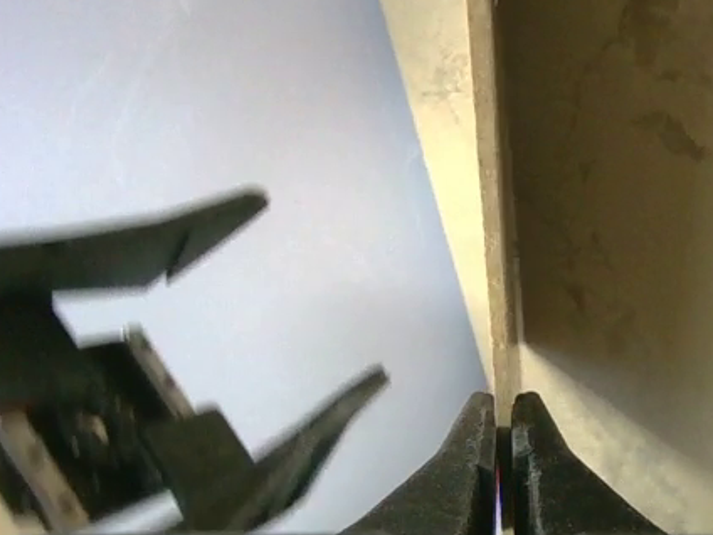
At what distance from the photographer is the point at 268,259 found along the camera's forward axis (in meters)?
0.572

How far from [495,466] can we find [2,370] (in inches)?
8.88

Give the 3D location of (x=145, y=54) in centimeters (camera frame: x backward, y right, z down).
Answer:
(-52.9, -13.2, -13.7)

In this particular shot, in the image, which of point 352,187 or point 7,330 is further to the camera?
point 352,187

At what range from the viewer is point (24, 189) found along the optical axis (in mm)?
524

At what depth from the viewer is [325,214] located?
577mm

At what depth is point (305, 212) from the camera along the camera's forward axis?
1.879ft

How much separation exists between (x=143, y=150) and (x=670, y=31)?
379mm

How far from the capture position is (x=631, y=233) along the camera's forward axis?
0.319m

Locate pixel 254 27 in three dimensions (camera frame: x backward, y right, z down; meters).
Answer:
(-0.543, -0.065, -0.163)

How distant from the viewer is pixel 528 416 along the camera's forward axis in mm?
120

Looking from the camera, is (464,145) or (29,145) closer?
(464,145)

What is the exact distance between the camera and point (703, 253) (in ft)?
0.896

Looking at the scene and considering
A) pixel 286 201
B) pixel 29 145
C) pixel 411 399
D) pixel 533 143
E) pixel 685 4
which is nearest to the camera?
pixel 685 4

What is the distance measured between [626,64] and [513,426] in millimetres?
214

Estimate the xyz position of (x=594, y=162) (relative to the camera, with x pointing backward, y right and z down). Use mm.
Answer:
(-329, 110, -49)

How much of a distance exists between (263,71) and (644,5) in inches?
13.19

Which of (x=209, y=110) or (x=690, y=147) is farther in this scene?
(x=209, y=110)

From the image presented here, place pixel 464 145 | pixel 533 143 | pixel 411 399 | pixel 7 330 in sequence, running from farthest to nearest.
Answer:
pixel 411 399
pixel 464 145
pixel 533 143
pixel 7 330

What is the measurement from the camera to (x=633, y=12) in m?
0.269

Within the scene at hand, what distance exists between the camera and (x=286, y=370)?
1.934ft

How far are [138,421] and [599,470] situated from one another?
27.8cm

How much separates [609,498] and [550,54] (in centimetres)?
28.5
